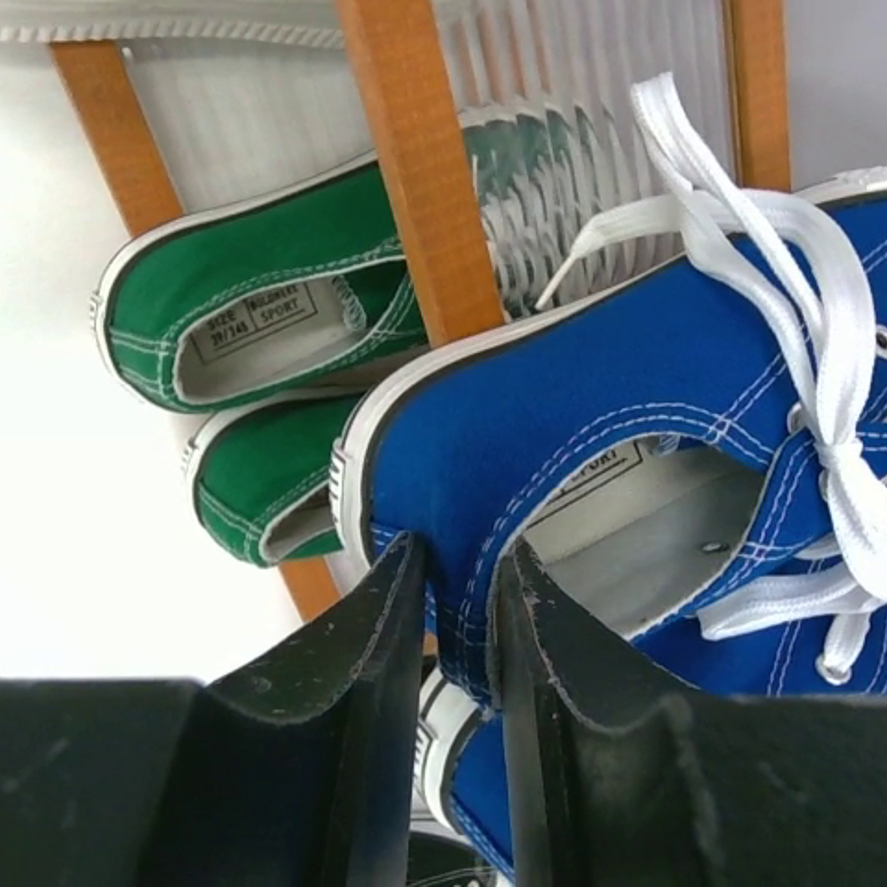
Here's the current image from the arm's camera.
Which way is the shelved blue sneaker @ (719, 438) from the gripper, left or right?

Right

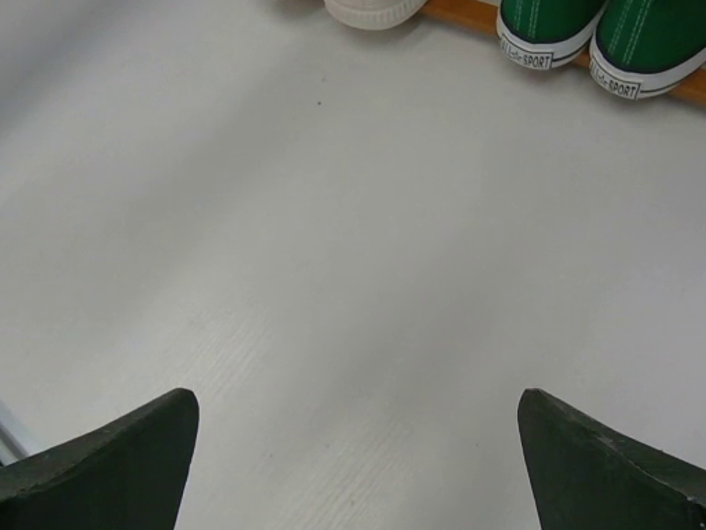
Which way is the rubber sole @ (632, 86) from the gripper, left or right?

Right

